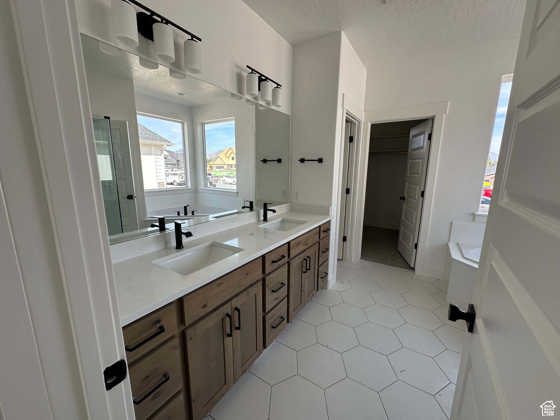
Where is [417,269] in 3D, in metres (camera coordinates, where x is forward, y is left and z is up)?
(3.09, -1.87, -0.81)

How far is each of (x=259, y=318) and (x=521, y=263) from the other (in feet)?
4.59

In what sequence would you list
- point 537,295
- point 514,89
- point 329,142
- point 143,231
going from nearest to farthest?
point 537,295 < point 514,89 < point 143,231 < point 329,142

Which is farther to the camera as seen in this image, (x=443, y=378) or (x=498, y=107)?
(x=498, y=107)

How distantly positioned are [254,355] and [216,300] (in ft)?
2.10

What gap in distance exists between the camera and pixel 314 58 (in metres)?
2.40

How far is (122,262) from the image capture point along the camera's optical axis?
1.24m

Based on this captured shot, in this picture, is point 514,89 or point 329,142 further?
point 329,142

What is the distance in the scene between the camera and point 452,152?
8.98 ft

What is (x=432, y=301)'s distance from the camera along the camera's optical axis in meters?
2.48

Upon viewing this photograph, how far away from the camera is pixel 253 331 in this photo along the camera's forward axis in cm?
150

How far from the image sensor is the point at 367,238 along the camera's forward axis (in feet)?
15.0

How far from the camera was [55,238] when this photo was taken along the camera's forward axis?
1.23 feet

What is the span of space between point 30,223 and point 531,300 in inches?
32.6

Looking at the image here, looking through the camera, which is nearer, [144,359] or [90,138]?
[90,138]

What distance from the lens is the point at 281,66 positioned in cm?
239

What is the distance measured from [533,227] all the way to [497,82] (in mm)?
3099

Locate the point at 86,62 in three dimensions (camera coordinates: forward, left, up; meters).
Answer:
(1.09, 0.92, 0.70)

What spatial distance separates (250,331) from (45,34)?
1545 millimetres

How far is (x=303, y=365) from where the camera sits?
5.48 ft

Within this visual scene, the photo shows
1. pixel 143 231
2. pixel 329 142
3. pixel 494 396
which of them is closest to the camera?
pixel 494 396

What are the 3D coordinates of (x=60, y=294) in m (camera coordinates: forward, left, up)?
(0.39, 0.37, -0.14)

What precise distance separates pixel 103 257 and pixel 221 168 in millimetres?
1564
